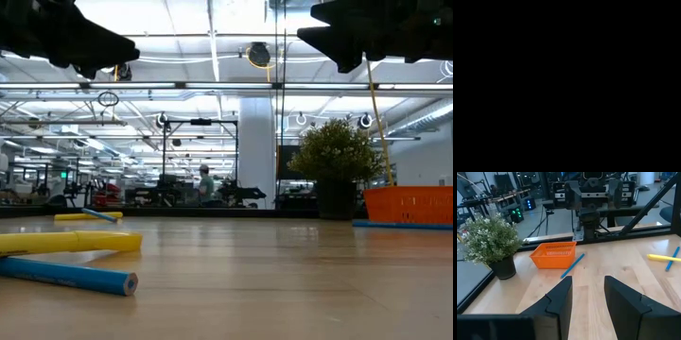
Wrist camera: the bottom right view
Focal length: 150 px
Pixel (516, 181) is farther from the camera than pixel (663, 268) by 417cm.
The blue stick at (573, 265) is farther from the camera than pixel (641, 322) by 48cm.
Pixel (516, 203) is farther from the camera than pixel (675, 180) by 433cm.
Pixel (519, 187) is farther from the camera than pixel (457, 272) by 205cm.
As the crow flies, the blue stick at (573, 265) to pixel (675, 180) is 48cm.
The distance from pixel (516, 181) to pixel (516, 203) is 65cm.
